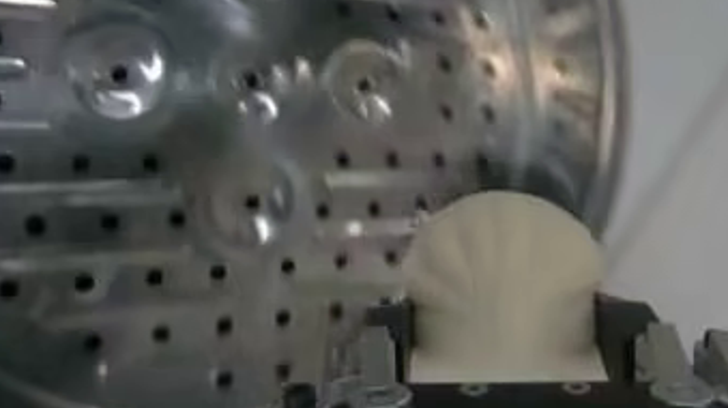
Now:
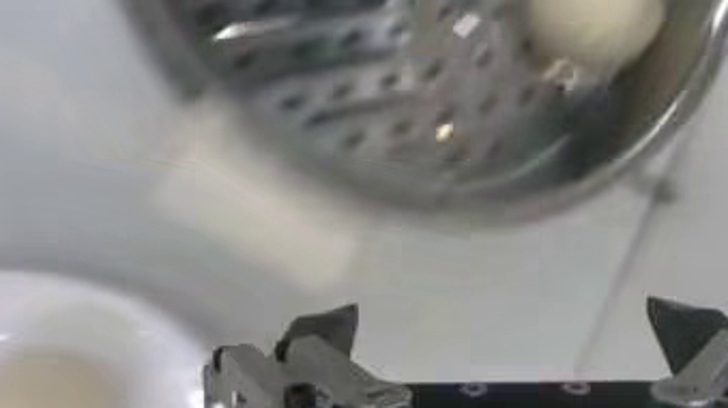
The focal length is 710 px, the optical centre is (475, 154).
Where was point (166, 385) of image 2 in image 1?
out of view
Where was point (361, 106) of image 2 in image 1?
[110, 301]
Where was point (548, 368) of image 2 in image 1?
out of view
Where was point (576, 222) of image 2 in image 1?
out of view
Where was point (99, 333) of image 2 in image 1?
out of view
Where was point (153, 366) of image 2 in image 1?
out of view
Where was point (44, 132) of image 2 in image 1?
out of view
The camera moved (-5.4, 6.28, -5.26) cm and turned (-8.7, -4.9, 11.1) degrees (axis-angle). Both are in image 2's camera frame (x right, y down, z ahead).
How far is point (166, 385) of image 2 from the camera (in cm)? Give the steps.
In image 1: out of view, so can't triangulate
Estimated depth ≈ 42.8 cm
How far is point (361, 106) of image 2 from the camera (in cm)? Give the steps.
In image 1: (110, 301)
Lens distortion: small
With the camera's turn undone = (110, 301) rotated by (8.7, 4.9, -11.1) degrees = (214, 246)
Parallax in x = 214 − 361 = -147 px
Pixels from centre = 214 − 475 = -261 px
Depth = (focal length × move right − pixels from centre × move ahead) ÷ parallax = (710 × (-5.4) − (-261) × (-5.26)) ÷ (-147) = (-3834 − 1372.86) ÷ (-147) = -5206.86 ÷ (-147) = 35.4 cm
